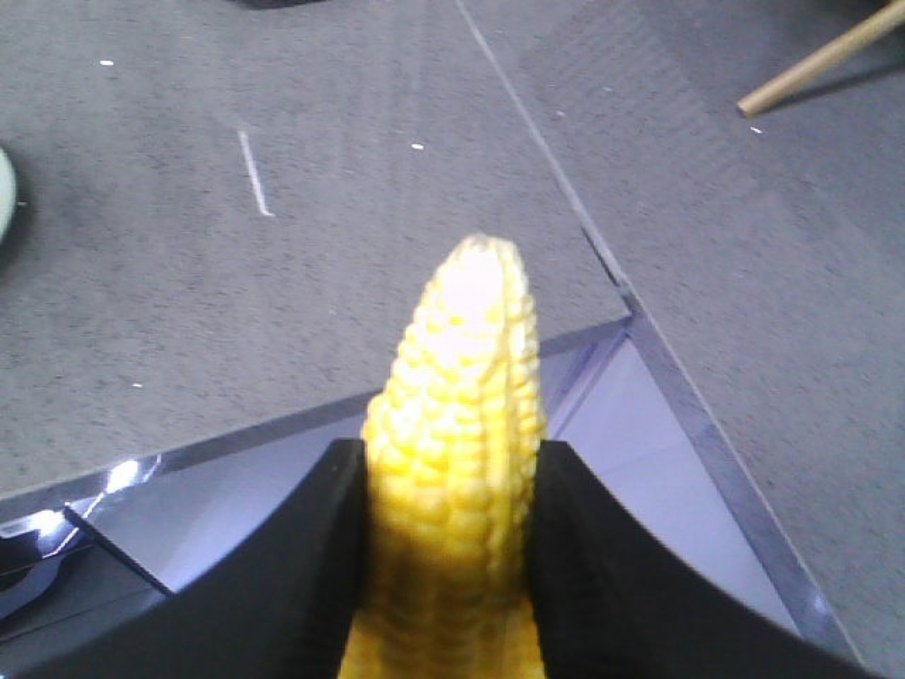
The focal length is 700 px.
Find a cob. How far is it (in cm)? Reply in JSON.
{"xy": [454, 425], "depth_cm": 10.4}
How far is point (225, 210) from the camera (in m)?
0.545
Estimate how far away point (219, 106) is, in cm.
60.4
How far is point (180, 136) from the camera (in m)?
0.582
